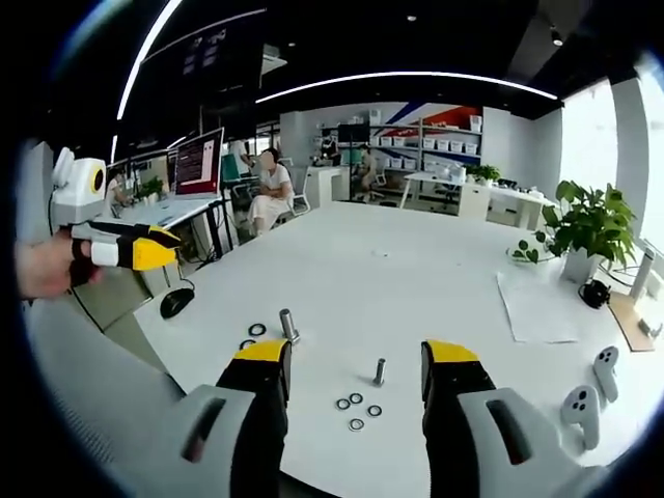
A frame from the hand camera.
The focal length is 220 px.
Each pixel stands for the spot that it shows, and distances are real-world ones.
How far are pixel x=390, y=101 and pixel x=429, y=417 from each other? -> approximately 589.3cm
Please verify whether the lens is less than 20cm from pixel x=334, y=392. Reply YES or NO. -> NO
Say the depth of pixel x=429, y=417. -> approximately 6.4cm
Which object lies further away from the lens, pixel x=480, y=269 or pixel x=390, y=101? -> pixel x=390, y=101
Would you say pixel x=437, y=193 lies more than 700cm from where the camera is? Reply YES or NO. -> NO
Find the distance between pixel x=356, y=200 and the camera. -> approximately 427.6cm
